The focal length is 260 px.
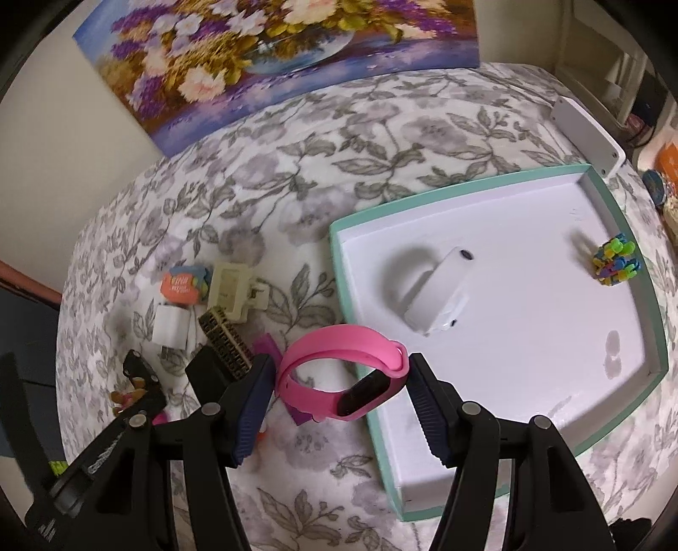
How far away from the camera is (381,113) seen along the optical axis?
260 mm

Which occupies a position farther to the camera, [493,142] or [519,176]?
[493,142]

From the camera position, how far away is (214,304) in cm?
20.9

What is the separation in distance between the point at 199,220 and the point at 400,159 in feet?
0.80

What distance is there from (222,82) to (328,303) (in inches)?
14.94

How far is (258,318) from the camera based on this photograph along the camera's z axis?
22.4 cm

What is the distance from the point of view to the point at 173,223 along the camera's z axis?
304mm

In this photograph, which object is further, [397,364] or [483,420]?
[397,364]

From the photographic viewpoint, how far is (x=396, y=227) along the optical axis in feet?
0.69

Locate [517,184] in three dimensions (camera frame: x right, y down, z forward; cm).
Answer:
(16.3, -9.6, 18.0)

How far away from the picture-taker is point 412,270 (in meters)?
0.20

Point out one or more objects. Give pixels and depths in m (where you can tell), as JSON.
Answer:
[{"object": "teal tray", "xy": [529, 331], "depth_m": 0.158}, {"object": "orange eraser", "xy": [182, 286], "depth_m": 0.234}, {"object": "patterned clip", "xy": [224, 343], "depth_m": 0.190}, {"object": "cream hair clip", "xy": [231, 290], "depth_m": 0.212}, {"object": "white charger", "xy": [169, 326], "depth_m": 0.220}, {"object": "flower painting", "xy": [276, 55]}]

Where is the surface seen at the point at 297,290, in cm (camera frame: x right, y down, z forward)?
(-3.5, 0.0, 22.1)

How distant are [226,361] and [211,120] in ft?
1.29

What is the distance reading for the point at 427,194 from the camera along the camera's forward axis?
183 millimetres

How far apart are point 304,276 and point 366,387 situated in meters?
0.13

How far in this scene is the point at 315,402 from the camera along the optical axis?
0.13 m

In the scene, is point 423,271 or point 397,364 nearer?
point 397,364
